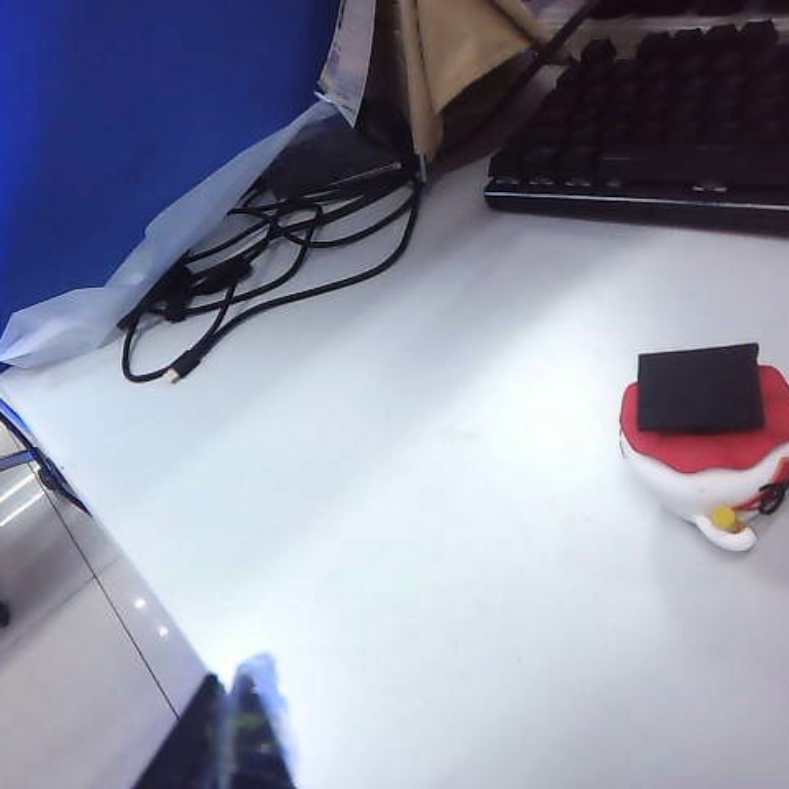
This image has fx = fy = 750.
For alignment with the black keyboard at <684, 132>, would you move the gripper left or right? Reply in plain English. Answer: It's right for the black keyboard at <684, 132>.
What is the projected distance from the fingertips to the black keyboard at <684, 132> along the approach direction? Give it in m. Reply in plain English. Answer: Approx. 0.329 m.
